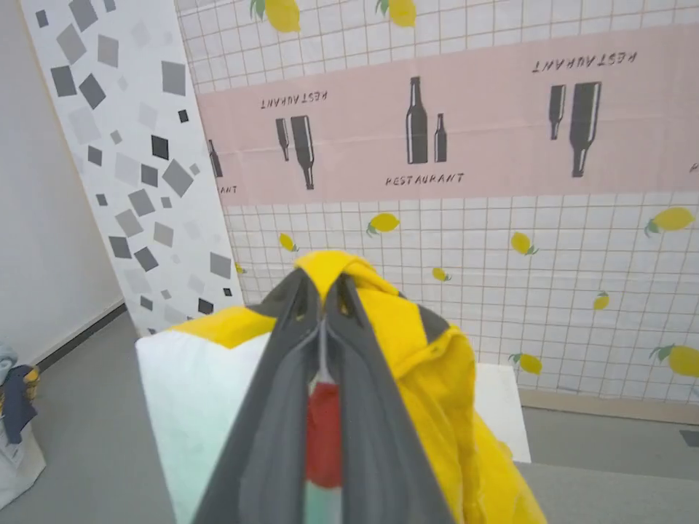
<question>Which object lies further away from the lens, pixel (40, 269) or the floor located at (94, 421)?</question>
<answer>pixel (40, 269)</answer>
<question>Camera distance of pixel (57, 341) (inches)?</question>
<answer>around 53.0in</answer>
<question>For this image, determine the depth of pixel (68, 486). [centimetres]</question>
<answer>around 88.3cm</answer>
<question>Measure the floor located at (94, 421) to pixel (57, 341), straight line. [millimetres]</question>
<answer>around 504mm</answer>
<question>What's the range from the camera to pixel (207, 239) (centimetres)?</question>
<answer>around 103.2cm</answer>
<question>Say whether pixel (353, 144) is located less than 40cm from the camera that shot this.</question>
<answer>no</answer>
